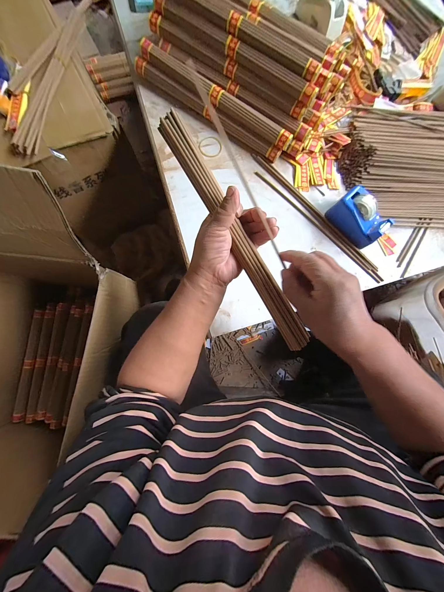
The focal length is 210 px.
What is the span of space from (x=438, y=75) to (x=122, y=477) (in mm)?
934

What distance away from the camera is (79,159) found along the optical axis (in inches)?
18.34

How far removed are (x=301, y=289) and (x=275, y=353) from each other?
625 millimetres

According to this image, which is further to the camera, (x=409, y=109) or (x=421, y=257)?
(x=409, y=109)

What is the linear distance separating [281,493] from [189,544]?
7.9 cm

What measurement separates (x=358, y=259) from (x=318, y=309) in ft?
0.876

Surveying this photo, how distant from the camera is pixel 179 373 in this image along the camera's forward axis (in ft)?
0.893

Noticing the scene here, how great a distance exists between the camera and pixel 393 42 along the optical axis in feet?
1.626

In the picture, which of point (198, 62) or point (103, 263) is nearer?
point (198, 62)

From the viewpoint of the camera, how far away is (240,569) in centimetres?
12.3

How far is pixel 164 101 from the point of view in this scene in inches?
16.42

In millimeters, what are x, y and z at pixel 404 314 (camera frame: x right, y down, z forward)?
(580, 59, 671)

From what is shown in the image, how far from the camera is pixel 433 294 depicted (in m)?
0.537

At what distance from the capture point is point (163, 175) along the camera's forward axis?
1.293ft

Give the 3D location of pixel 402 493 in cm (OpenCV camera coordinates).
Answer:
(14.6, 15.9, 17.1)

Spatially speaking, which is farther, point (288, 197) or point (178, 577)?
point (288, 197)

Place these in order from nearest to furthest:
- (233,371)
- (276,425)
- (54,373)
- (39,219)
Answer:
(276,425)
(39,219)
(54,373)
(233,371)

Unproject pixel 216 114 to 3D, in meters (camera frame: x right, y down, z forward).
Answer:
(-0.010, -0.342, 0.399)

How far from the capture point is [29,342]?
2.017ft

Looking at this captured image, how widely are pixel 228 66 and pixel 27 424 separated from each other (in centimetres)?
95.2

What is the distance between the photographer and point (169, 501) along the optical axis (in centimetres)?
15.0

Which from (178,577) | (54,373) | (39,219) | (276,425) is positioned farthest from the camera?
(54,373)

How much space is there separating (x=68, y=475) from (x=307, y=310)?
253mm
